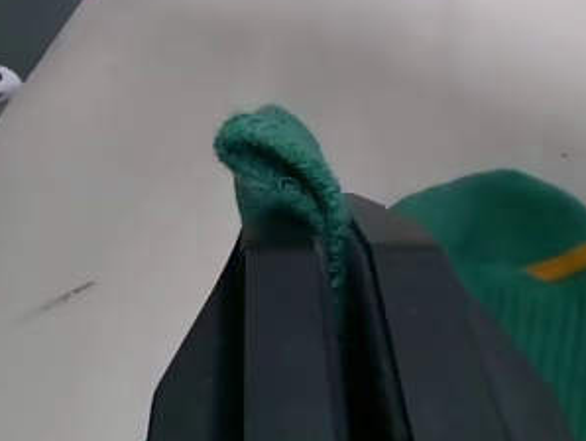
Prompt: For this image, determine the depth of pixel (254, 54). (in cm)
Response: 26.0 cm

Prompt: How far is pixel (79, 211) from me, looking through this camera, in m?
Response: 0.212 m

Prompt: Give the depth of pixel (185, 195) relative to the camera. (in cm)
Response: 21.9 cm

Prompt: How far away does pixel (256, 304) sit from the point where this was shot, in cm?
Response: 7.0 cm

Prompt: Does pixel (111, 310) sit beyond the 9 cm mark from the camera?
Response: yes

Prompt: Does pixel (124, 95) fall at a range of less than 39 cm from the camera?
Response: yes

